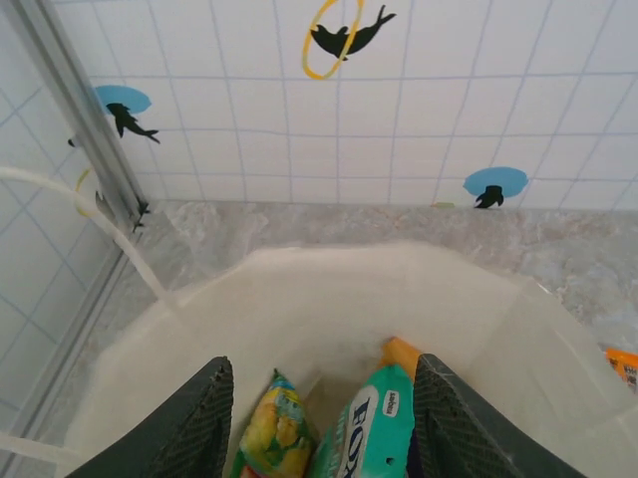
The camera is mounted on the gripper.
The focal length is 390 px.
Which direction should the orange packet near (623, 358) be pushed, toward the camera or away from the camera, so it ends up the same distance from the lens as the teal snack packet near (366, 443)? -> toward the camera
Tap the orange packet near (623, 358) on its left side, camera view. Does the orange packet near (623, 358) end up farther or closer, relative to the teal snack packet near (366, 443)? -> farther
From the camera's viewpoint, on which side of the orange packet near (623, 358) is the teal snack packet near (366, 443) not located: left or right? -> right
